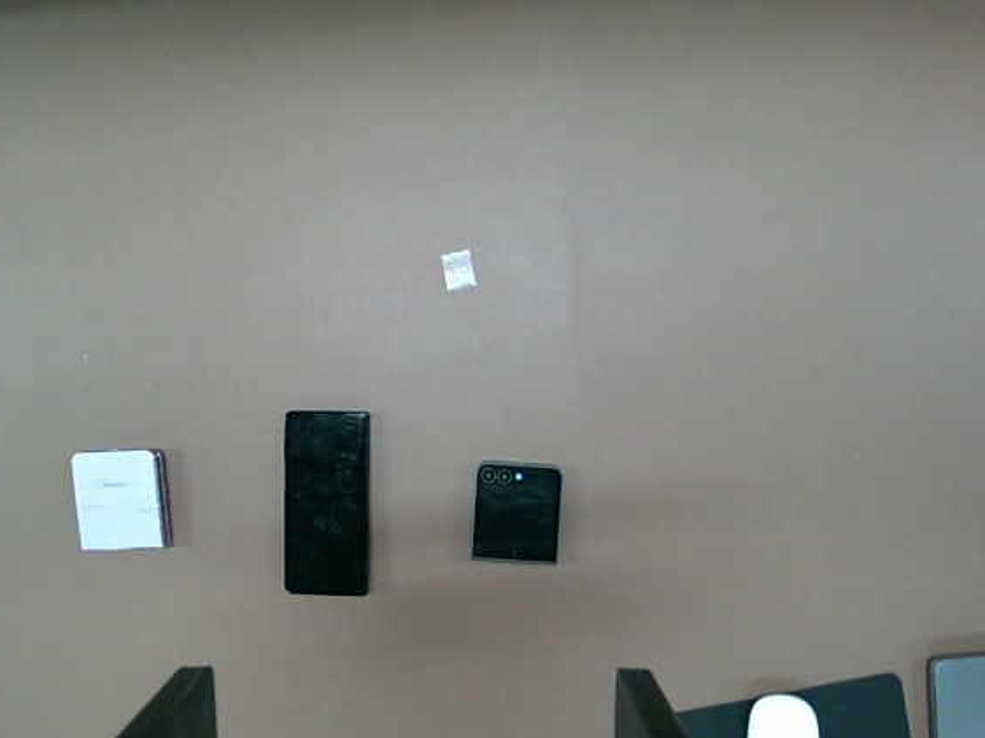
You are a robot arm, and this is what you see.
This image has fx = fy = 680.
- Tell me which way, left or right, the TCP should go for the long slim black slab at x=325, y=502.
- Hmm, left.
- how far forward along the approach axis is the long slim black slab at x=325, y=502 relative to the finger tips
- 40.4cm.
